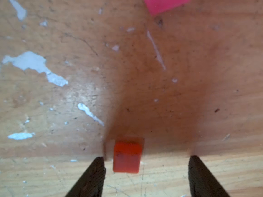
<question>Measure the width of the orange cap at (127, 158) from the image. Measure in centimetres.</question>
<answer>1.7 centimetres</answer>
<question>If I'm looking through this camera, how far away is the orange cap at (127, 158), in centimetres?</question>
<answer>9.6 centimetres</answer>
